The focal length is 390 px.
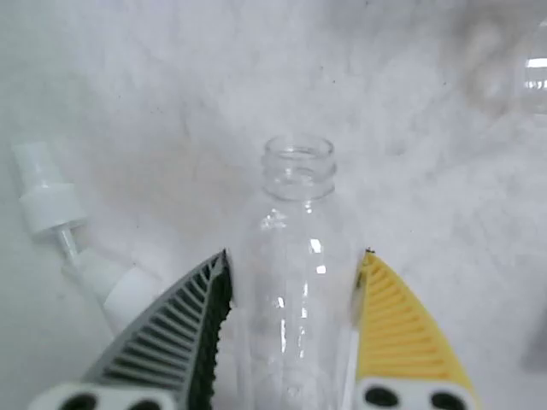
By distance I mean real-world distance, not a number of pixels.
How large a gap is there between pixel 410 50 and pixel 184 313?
0.14m

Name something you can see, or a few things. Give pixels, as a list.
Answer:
- open bottle (298, 214)

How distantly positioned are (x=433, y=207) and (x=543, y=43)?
79mm

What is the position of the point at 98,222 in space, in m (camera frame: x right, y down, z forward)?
(-0.085, 0.007, 0.186)

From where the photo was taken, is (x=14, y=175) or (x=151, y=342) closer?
(x=151, y=342)

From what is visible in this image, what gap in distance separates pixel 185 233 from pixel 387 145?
101 mm

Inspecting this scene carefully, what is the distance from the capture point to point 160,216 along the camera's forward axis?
0.18 meters

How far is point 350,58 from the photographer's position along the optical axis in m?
0.16

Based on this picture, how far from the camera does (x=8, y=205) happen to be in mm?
188

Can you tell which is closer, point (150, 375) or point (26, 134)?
point (150, 375)

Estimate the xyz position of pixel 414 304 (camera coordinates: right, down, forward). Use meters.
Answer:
(0.037, 0.026, 0.104)

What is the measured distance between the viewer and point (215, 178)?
0.587 feet

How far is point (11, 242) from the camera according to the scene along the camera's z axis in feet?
0.63

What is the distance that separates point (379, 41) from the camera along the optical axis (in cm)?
16.2

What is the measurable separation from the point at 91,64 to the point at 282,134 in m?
0.09

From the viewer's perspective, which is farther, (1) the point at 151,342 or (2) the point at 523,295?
(2) the point at 523,295

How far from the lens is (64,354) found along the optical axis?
201 mm

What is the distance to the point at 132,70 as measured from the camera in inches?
6.76
